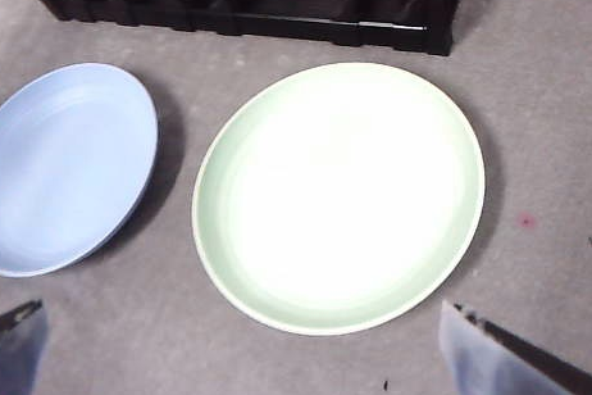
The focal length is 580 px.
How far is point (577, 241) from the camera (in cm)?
34.6
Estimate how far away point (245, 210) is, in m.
0.434
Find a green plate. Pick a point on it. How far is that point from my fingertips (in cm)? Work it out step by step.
Where the fingertips would meet: at (257, 316), depth ≈ 13.4 cm
Green plate: at (340, 194), depth ≈ 41.3 cm
Ahead = object depth - fingertip depth = 41.3 - 13.4 = 27.9 cm
Right of the fingertips ≈ 5.9 cm
Down from the fingertips ≈ -3.3 cm
Total distance = √(ahead² + right² + down²) = √(27.9² + 5.9² + (-3.3)²) = 28.7 cm
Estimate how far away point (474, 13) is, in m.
0.436
